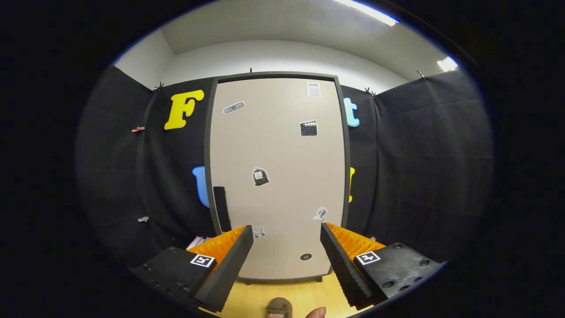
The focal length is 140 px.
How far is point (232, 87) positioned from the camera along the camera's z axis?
1.062 feet

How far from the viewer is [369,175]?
97.1cm

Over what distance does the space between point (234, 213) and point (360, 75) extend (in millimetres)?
1694

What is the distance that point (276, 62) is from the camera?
94.0cm

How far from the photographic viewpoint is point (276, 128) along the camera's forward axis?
343mm

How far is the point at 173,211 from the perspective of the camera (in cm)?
74.5

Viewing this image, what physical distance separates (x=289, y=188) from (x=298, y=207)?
64mm

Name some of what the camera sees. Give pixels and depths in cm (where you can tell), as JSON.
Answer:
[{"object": "light wooden floor", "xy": [284, 293]}, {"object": "shoe cabinet", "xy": [277, 176], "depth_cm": 35.0}, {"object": "person", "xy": [316, 313]}]

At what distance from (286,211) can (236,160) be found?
19.4 cm

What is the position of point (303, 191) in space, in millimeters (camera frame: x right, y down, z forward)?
(42, 77, 358)

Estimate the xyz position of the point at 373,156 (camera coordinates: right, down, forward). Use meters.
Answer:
(0.665, -0.071, 0.961)

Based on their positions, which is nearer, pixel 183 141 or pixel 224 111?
pixel 224 111

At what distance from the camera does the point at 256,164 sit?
343 millimetres

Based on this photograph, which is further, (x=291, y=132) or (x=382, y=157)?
(x=382, y=157)

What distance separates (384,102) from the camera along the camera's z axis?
86.9cm

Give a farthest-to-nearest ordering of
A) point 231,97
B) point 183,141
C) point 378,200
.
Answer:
1. point 378,200
2. point 183,141
3. point 231,97

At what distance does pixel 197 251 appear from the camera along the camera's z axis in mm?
75

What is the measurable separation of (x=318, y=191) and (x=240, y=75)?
426 millimetres
